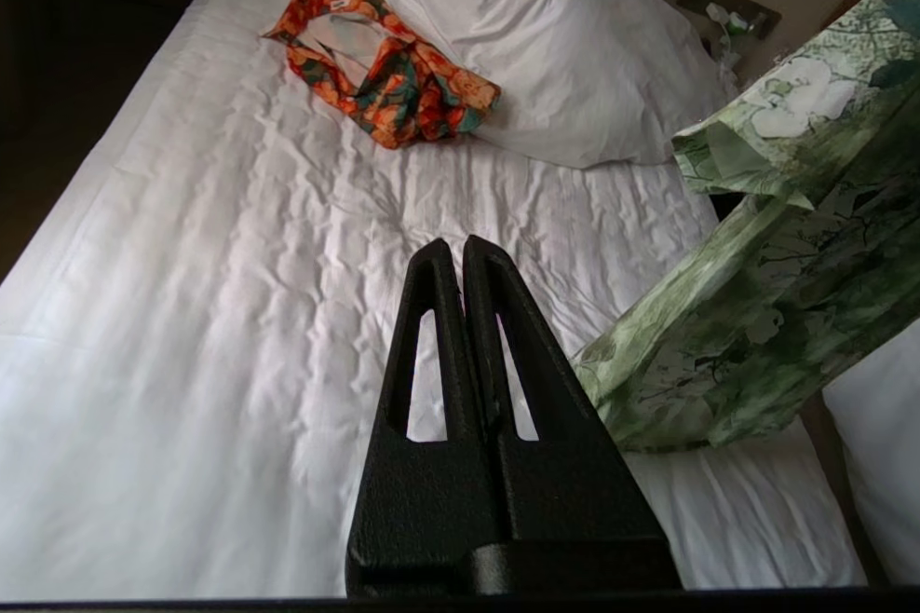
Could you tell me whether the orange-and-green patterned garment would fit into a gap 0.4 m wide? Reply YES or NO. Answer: YES
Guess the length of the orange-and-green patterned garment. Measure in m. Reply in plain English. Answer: Looks like 0.430 m.
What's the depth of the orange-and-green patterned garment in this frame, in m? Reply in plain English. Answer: I'd estimate 1.048 m.
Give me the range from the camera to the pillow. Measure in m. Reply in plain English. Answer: The pillow sits about 1.102 m away.
